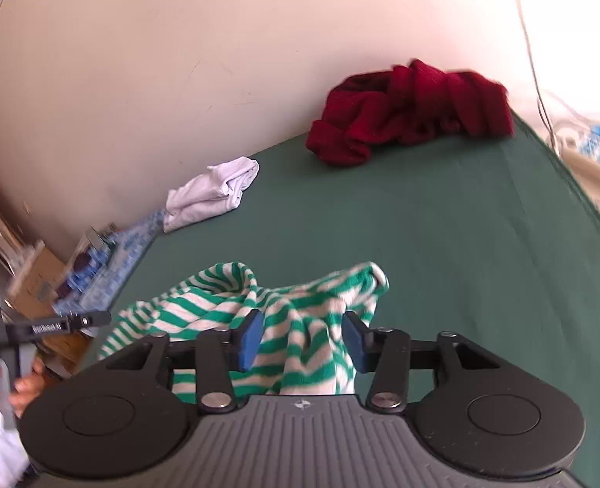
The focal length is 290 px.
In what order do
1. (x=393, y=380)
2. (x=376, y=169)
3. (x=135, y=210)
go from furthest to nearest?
(x=135, y=210)
(x=376, y=169)
(x=393, y=380)

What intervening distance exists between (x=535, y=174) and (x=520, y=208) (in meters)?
0.06

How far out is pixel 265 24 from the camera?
491 millimetres

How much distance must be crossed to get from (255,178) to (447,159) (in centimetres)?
39.0

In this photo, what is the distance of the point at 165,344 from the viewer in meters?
0.07

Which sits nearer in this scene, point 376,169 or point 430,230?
point 430,230

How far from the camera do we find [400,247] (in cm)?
27.1

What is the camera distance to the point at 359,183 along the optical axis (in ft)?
1.27

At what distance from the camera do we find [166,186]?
884mm

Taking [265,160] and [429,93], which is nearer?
[429,93]

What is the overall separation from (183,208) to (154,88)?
0.38 metres

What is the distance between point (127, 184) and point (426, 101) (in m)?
0.99

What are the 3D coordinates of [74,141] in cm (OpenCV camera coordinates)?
(-85.8, -39.1, 79.8)

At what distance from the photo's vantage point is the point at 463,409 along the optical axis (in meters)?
0.05

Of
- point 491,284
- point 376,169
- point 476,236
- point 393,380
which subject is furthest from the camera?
point 376,169

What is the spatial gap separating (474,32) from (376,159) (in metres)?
0.40

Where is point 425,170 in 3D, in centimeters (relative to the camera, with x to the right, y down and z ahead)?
(16.0, -9.4, 33.6)

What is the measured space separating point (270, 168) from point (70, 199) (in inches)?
44.17

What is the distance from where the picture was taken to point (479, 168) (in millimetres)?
288

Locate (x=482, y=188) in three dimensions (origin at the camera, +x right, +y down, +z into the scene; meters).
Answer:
(0.199, -0.061, 0.265)

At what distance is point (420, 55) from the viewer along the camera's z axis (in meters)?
0.47

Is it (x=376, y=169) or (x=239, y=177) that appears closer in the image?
(x=376, y=169)

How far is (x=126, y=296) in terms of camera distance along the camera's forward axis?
51.5 centimetres
